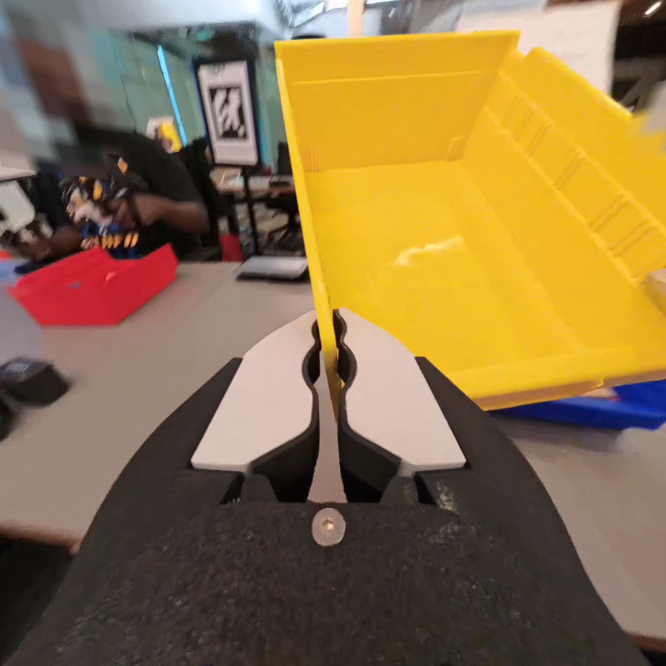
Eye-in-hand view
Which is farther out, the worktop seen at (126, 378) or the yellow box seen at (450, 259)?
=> worktop
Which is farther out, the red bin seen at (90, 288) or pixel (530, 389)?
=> red bin seen at (90, 288)
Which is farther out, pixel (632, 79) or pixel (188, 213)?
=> pixel (632, 79)
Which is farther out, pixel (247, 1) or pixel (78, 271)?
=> pixel (247, 1)
